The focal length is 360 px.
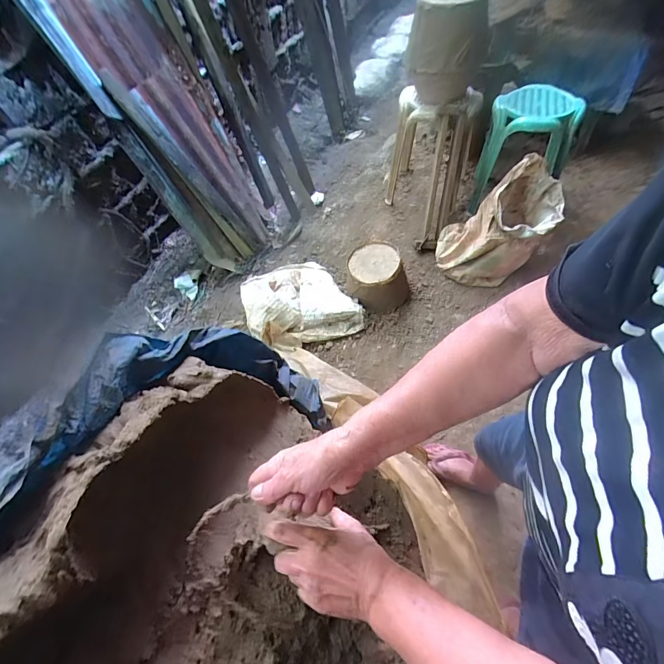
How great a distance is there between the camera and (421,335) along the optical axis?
4.249 ft

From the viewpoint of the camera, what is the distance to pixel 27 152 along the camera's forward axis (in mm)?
1360

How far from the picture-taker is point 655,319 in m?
0.21

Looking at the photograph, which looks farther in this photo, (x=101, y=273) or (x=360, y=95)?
(x=360, y=95)

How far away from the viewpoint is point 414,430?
0.33m

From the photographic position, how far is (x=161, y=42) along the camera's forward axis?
1.53 meters

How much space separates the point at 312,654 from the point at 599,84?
81.74 inches

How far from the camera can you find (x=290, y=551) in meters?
0.37

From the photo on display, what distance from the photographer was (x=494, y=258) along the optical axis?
1.30 meters

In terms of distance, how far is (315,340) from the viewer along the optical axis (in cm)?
130.8

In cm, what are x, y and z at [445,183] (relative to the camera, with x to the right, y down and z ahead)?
(47.0, -61.2, 147.5)

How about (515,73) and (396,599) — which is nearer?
(396,599)

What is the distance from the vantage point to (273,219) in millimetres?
2116

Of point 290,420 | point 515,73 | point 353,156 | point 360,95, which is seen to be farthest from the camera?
point 360,95

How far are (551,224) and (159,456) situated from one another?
1356 millimetres

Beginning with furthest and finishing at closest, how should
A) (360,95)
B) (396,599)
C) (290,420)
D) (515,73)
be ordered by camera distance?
(360,95) > (515,73) > (290,420) > (396,599)

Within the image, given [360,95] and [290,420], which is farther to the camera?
[360,95]

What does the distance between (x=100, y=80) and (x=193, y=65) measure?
1.597 ft

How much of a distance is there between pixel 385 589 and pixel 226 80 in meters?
1.99

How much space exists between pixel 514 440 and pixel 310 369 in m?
0.66

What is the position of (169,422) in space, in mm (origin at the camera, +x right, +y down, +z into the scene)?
(-216, 121, 477)

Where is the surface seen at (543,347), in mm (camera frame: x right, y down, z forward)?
(177, 13, 300)

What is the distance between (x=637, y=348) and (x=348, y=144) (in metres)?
2.45
